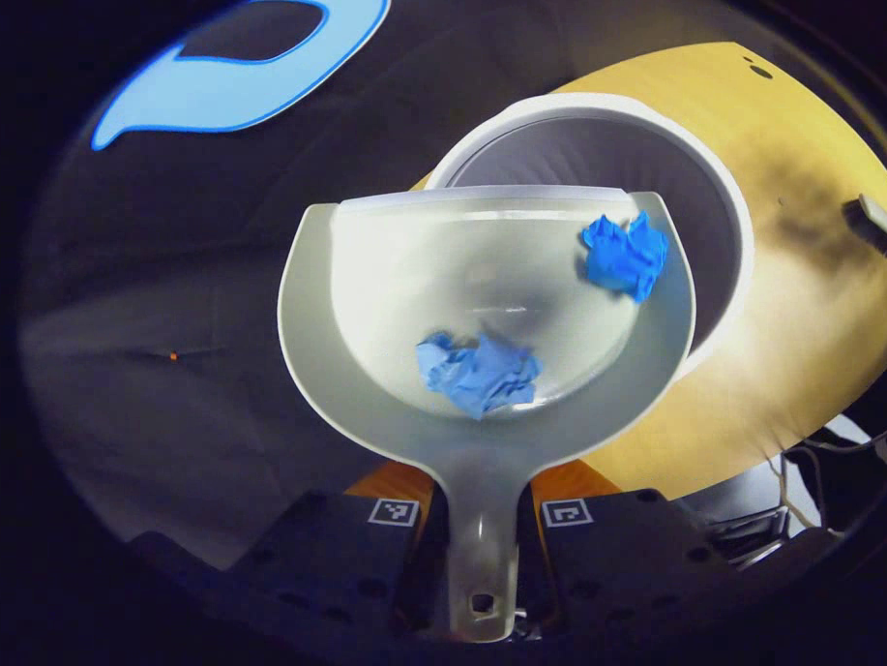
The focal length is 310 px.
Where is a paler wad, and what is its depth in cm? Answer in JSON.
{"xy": [477, 373], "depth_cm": 13.6}
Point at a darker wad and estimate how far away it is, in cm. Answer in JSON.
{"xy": [626, 257], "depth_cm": 12.9}
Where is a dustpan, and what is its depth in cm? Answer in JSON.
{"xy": [482, 309], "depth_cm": 14.8}
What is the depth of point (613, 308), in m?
0.143
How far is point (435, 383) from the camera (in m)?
0.138
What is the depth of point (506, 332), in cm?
14.7
